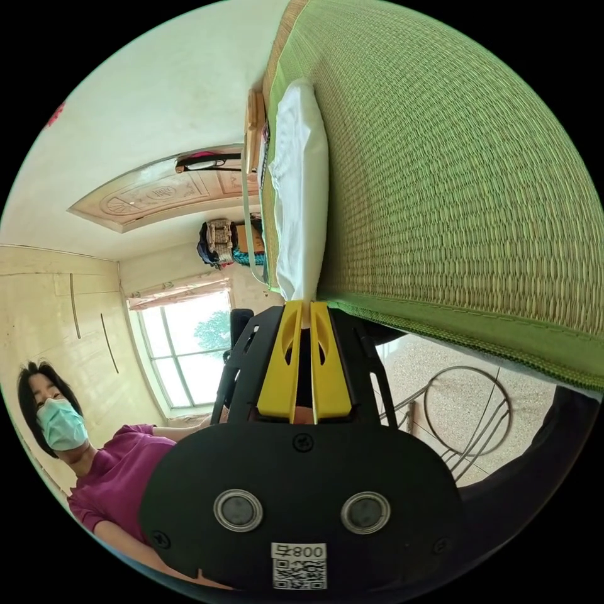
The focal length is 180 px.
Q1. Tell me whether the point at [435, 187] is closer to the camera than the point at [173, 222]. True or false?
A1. True.

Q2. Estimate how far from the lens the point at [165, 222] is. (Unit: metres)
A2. 1.54

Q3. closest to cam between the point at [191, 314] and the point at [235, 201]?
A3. point at [235, 201]

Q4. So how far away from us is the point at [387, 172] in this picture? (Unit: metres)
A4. 0.10

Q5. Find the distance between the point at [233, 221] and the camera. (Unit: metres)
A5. 2.03

